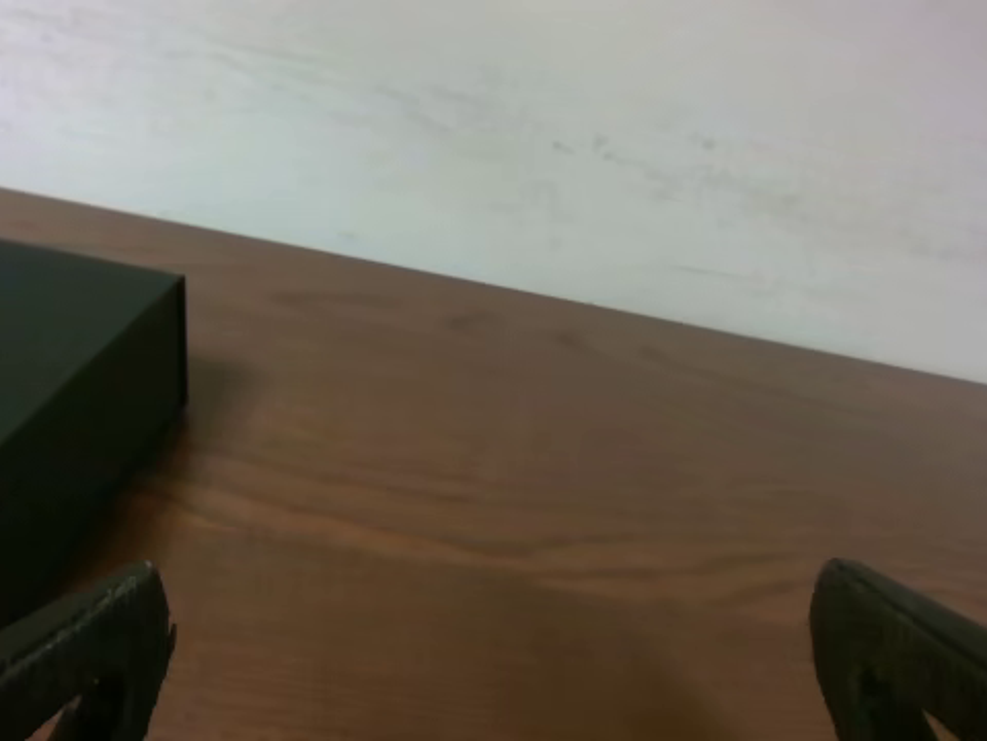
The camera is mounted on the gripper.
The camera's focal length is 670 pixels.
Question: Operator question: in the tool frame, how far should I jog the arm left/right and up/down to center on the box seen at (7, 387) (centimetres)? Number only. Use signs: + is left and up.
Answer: 17.1, -3.4

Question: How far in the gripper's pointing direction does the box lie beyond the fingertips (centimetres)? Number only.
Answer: 14.1

